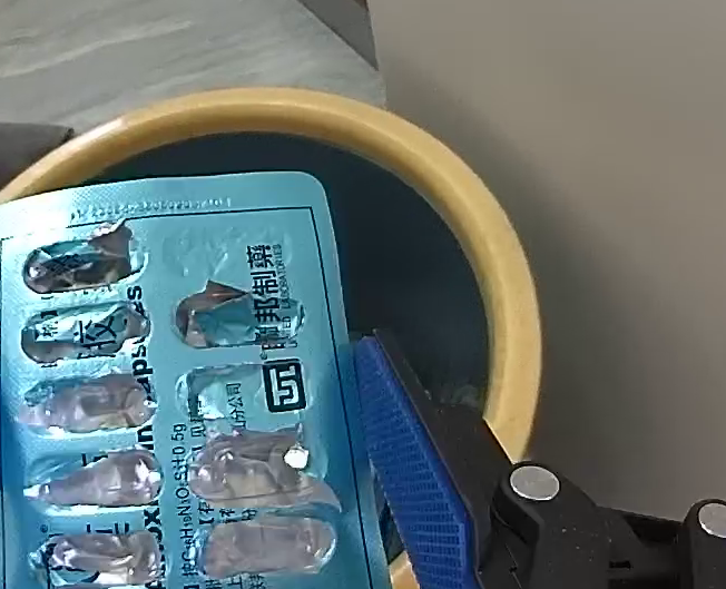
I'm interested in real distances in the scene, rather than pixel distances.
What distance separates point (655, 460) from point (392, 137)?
0.613ft

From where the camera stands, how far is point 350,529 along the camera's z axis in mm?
110

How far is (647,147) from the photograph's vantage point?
0.197 m

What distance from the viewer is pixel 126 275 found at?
0.375 ft

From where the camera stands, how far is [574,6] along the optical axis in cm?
18.9

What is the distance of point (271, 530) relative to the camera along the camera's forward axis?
4.17 inches

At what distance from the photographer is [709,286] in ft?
0.660

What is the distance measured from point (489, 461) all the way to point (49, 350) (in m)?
0.073

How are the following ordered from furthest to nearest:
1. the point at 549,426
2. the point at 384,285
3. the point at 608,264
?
the point at 549,426, the point at 384,285, the point at 608,264

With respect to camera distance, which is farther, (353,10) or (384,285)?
(353,10)

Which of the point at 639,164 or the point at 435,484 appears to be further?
the point at 639,164

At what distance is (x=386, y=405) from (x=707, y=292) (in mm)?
148

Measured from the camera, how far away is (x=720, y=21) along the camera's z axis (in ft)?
0.468

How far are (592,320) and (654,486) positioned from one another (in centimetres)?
9.0

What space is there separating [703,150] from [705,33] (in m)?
0.036

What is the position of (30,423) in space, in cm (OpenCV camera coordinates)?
(-5.3, 2.3, 10.3)

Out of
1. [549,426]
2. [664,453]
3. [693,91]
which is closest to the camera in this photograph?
[693,91]

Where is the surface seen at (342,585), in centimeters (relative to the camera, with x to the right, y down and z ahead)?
(-0.1, 4.8, 10.8)

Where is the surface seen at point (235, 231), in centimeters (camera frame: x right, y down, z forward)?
(-2.3, -1.1, 12.2)

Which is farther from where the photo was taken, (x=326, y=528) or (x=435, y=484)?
(x=326, y=528)

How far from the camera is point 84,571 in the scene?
9.9 centimetres

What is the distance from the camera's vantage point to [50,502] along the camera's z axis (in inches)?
3.96

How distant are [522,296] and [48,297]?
16.5cm
